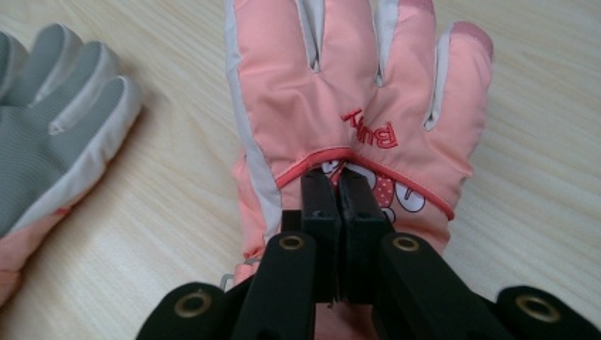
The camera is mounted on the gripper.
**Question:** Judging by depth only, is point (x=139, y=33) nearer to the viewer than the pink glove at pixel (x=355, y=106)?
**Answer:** nope

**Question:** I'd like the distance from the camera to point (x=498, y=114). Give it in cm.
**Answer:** 18.6cm, roughly.

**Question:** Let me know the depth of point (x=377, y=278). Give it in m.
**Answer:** It's roughly 0.075m from the lens.

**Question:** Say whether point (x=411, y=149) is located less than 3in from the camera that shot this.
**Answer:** nope

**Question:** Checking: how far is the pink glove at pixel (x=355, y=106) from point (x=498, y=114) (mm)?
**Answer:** ~131mm

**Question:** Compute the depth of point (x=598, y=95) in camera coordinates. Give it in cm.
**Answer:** Close to 18.4cm.

